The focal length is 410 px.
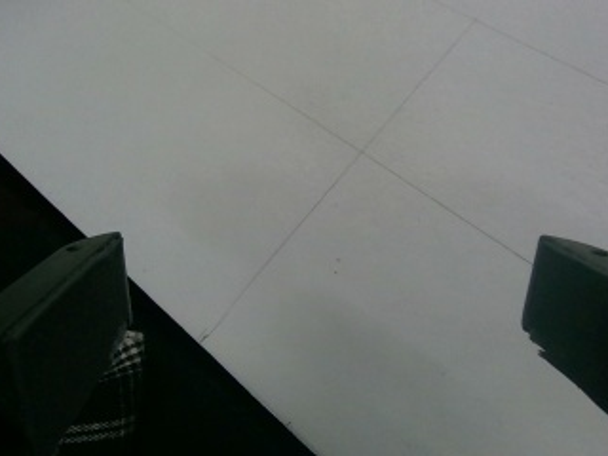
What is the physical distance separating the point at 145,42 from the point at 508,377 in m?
0.237

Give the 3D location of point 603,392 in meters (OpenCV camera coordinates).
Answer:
(0.053, 0.029, 0.075)

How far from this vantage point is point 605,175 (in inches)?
7.07

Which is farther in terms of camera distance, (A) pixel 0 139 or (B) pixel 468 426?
(A) pixel 0 139

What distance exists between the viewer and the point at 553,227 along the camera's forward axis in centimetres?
17.4

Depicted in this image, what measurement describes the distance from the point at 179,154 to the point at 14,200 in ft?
0.301

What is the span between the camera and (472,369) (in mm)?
160

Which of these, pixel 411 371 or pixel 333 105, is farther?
pixel 333 105

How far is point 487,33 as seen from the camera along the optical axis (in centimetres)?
20.7

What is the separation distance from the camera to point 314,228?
18.2cm

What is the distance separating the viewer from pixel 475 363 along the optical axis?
0.527 ft

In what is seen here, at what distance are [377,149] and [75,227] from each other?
0.484 ft

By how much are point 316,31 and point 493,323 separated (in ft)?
0.539

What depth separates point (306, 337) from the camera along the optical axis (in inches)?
6.63

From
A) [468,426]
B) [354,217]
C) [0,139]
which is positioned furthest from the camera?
[0,139]

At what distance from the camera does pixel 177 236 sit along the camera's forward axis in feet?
0.610

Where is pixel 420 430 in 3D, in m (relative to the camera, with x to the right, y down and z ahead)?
(0.043, 0.075, 0.155)

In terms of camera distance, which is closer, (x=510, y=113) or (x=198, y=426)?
(x=198, y=426)

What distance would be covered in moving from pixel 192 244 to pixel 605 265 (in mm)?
150

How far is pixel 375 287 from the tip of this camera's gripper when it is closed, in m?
0.067

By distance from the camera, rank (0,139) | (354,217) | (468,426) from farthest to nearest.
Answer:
1. (0,139)
2. (354,217)
3. (468,426)

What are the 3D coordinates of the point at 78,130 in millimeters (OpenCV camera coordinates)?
(-117, -51, 208)

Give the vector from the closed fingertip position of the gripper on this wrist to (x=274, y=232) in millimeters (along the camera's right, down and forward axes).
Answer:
(-17, -4, 71)

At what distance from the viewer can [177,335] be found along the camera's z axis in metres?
0.175

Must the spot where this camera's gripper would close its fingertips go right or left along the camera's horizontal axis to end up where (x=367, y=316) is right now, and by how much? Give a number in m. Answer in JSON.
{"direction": "right", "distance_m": 0.022}

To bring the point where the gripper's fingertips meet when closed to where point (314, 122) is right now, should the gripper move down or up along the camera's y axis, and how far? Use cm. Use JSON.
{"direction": "up", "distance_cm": 5.7}

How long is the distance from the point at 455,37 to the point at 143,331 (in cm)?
20.4
